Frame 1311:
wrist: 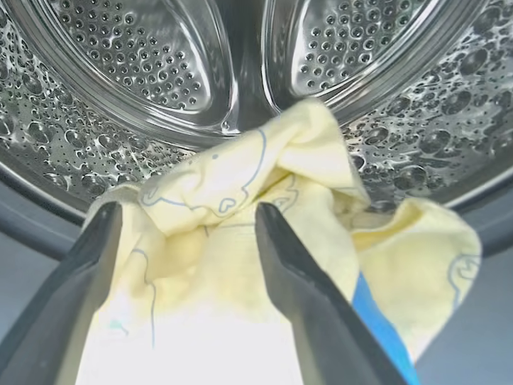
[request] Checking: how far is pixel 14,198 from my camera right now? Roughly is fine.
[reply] 16 cm
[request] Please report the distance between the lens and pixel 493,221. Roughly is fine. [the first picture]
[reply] 17 cm
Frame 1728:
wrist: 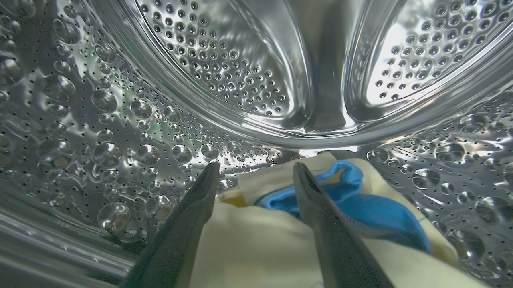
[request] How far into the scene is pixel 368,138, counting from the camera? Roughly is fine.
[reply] 25 cm
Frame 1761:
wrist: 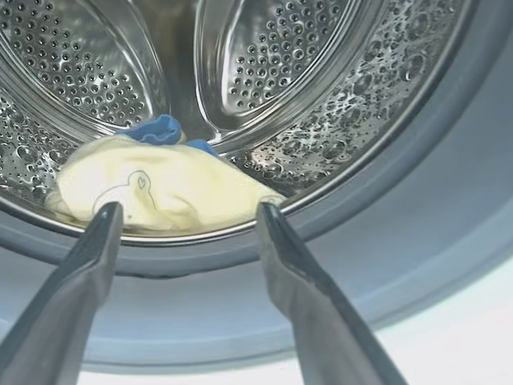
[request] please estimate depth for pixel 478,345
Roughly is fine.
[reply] 19 cm
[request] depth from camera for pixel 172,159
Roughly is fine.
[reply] 25 cm
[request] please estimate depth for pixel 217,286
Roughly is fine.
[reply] 21 cm
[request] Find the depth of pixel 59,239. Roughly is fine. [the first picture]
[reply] 17 cm
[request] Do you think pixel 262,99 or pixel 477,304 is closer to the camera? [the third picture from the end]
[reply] pixel 477,304
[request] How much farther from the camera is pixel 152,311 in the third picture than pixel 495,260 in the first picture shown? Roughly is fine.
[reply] 3 cm
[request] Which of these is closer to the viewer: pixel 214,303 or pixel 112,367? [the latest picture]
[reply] pixel 112,367
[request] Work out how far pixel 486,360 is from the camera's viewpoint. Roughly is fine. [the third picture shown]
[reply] 20 cm
